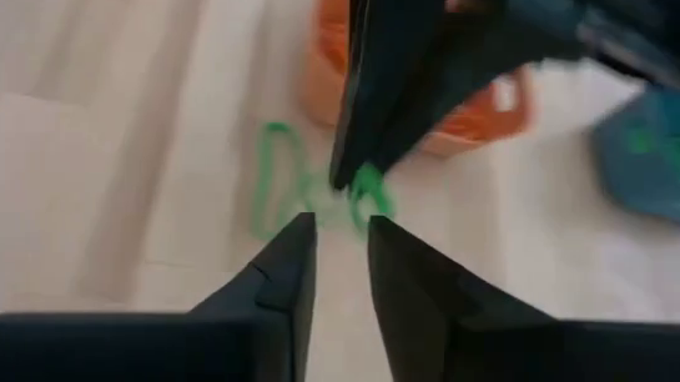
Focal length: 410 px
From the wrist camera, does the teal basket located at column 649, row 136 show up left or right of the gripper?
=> right
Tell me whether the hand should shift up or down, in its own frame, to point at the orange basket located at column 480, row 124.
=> down
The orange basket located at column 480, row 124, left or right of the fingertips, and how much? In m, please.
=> right by 0.115
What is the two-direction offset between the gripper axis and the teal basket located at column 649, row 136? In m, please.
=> right by 0.249, down by 0.035
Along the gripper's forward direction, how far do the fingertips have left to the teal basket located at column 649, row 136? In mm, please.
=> 197
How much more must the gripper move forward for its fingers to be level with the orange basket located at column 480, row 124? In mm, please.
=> 187
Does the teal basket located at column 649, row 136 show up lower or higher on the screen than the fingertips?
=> higher
